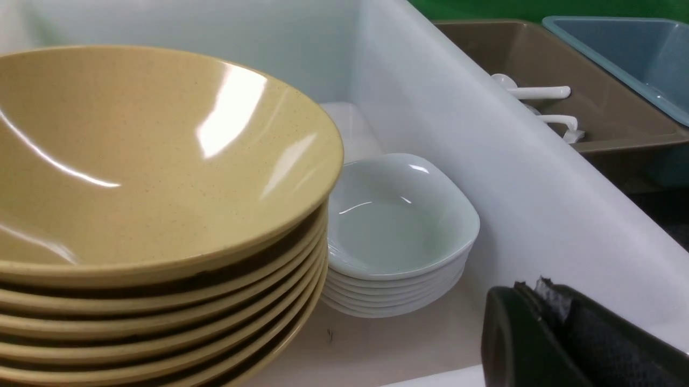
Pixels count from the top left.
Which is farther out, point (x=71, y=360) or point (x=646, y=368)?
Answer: That would be point (x=71, y=360).
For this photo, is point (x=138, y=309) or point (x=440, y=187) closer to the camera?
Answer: It looks like point (x=138, y=309) is nearer.
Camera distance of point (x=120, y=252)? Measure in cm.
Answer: Maybe 29.8 cm.
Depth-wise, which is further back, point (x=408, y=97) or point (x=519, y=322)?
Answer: Point (x=408, y=97) sits farther back.
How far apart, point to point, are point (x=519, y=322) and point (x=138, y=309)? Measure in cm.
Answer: Roughly 14.2 cm.
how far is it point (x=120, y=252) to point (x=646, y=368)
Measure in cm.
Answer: 28.5 cm or so.
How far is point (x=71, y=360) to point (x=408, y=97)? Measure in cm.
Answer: Around 38.5 cm.
